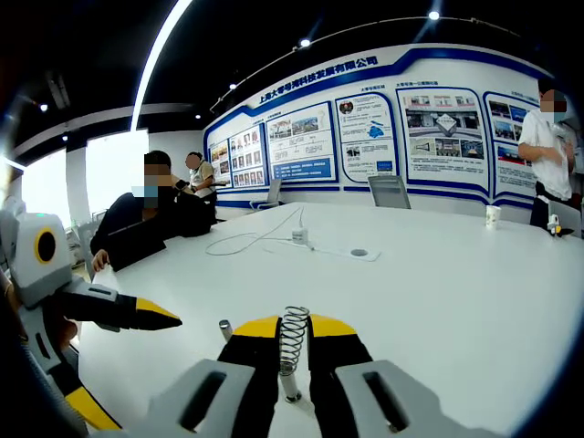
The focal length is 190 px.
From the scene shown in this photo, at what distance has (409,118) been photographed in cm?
149.8

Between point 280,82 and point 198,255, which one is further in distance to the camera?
point 280,82

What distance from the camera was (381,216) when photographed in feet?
2.463

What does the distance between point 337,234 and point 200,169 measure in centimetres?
246.4

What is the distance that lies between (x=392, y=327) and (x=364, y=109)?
2.235 meters

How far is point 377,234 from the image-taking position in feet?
1.792

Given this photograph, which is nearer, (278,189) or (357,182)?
(357,182)

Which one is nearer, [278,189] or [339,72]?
[339,72]

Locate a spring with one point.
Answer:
(292,340)

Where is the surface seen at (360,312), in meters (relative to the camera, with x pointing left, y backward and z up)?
(-0.091, -0.238, -0.121)

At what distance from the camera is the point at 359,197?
2.165m

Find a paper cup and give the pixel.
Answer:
(493,218)

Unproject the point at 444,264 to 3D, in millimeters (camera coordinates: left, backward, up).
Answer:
(-317, -311, -81)

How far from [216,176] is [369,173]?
11.388ft

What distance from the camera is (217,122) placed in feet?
11.812

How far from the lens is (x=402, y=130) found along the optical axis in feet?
5.236

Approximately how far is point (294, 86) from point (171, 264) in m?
2.777

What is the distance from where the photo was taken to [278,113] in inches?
100.14

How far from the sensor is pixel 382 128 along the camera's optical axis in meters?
1.725
